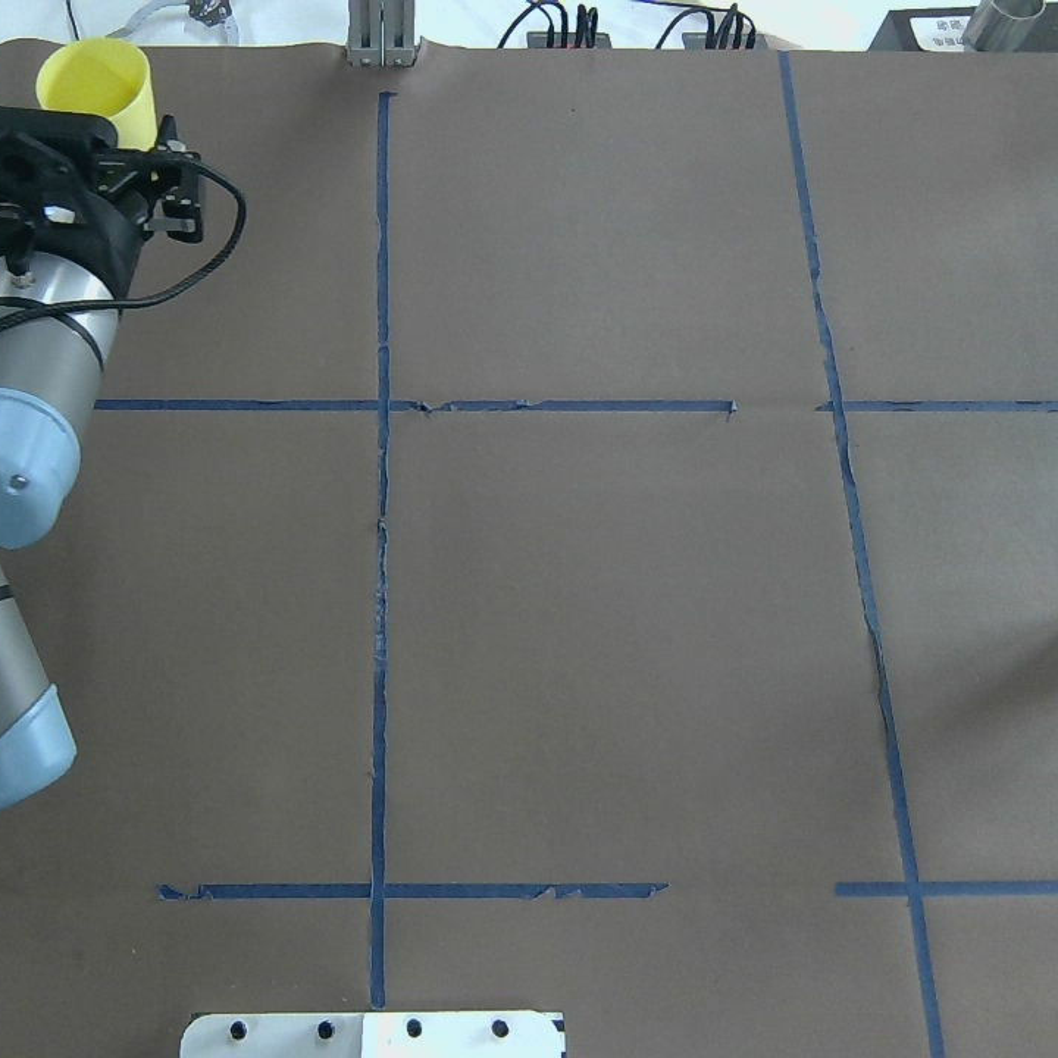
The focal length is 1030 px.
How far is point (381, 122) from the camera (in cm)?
100.9
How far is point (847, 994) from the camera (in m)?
0.733
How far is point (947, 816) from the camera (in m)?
0.782
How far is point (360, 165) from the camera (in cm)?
98.8
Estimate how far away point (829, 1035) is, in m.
0.724
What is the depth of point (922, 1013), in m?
0.732
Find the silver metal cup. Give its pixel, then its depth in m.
(994, 25), 1.073 m
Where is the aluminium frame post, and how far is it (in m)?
(381, 33), 0.992 m
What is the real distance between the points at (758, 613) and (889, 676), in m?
0.111
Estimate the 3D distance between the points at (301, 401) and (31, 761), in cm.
43.4
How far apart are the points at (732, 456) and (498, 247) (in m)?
0.287
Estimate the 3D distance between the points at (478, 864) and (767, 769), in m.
0.235
